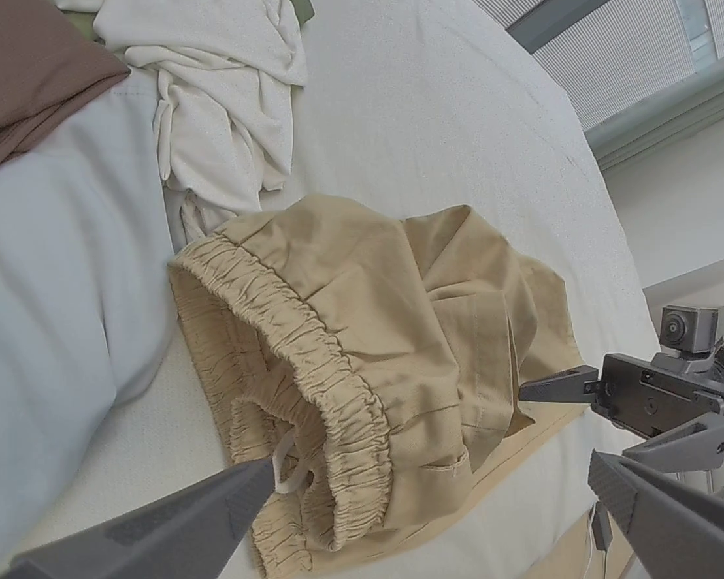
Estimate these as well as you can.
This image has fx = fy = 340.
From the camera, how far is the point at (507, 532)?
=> approx. 26.2 cm
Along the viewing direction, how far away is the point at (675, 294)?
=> approx. 168.0 cm
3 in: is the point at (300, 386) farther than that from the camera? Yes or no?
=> yes
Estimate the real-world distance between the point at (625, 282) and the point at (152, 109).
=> approx. 103.7 cm
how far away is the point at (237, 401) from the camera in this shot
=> approx. 16.7 cm
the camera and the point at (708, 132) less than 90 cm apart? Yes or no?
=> no
